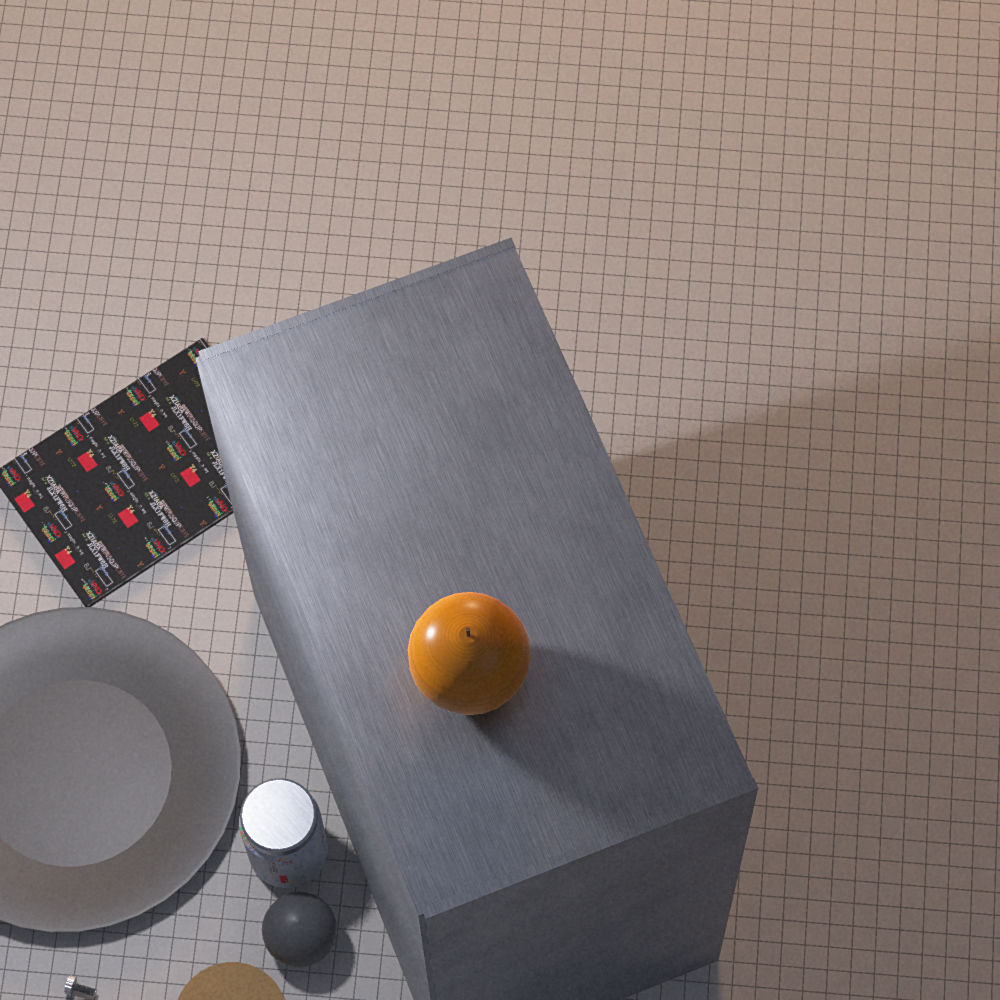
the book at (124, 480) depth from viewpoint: 2.5 m
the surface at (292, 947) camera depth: 2.3 m
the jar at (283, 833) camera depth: 2.3 m
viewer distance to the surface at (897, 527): 2.5 m
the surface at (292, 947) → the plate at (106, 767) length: 0.2 m
